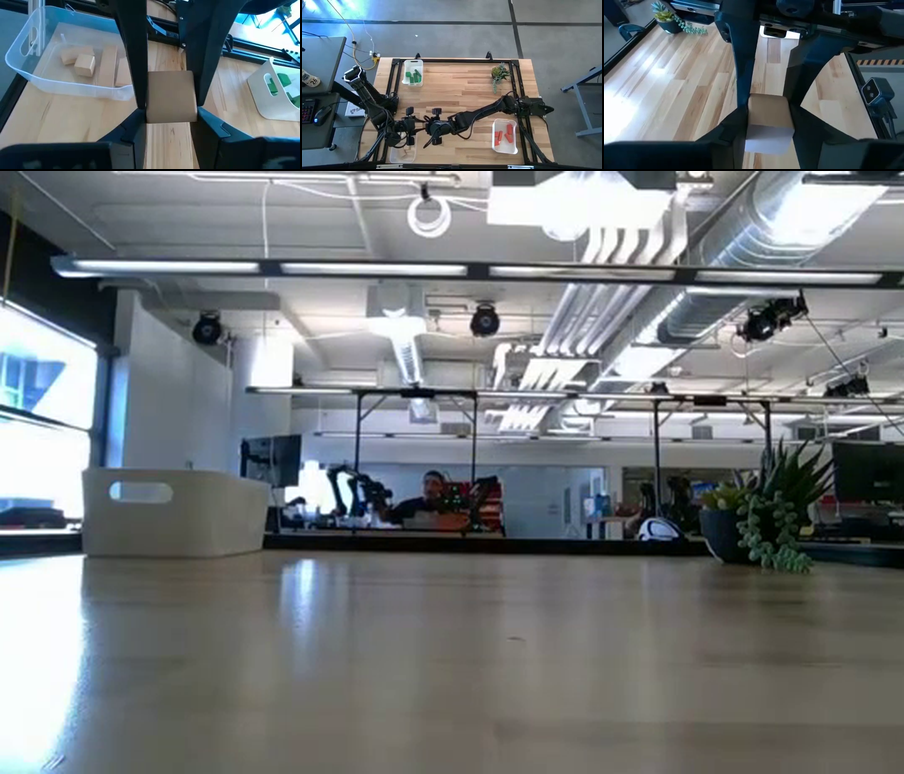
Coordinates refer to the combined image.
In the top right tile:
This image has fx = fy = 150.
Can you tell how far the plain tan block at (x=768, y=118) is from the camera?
Approx. 9.4 cm.
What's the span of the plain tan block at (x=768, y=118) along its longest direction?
Approx. 4.0 cm.
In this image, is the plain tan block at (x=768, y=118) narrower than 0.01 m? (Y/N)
N.
